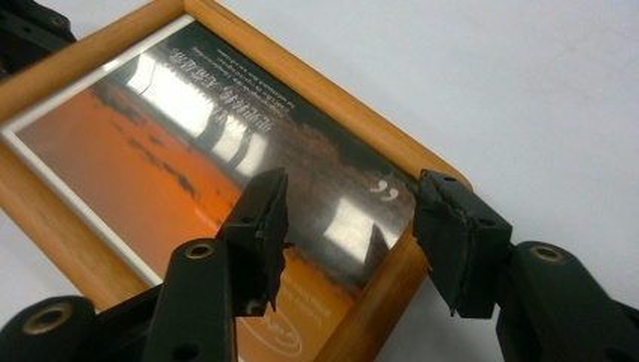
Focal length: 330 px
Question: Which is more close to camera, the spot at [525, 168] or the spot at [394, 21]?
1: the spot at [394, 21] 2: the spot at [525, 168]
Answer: 2

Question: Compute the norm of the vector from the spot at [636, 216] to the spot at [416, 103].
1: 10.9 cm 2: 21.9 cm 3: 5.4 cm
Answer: 1

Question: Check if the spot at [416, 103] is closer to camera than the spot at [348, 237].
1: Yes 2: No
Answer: 2

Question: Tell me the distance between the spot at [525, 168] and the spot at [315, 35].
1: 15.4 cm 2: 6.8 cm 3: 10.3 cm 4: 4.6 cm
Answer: 1

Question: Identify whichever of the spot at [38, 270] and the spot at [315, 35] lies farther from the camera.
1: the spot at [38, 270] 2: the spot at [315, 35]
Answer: 2

